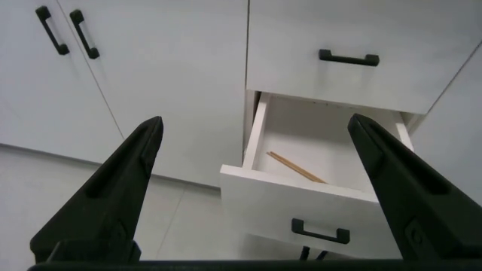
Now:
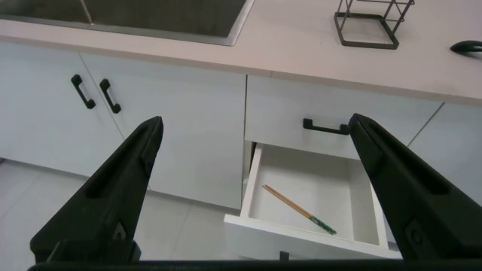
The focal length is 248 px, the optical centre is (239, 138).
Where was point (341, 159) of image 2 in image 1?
hidden
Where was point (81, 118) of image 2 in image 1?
[54, 71]
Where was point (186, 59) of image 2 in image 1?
out of view
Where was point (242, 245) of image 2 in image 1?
[244, 212]
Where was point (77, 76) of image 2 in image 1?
[43, 8]
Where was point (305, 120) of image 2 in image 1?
[321, 51]
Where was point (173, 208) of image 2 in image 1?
[165, 192]
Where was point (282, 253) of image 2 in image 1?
[294, 221]
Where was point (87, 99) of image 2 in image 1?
[59, 43]
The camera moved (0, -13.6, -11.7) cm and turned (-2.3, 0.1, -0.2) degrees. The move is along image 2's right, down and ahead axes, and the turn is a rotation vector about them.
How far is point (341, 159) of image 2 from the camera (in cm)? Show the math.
Match in image 1: hidden, so can't triangulate
Depth by eye ≈ 83.6 cm
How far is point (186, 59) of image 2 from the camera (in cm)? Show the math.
Match in image 1: out of view, so can't triangulate
Depth by eye ≈ 49.3 cm
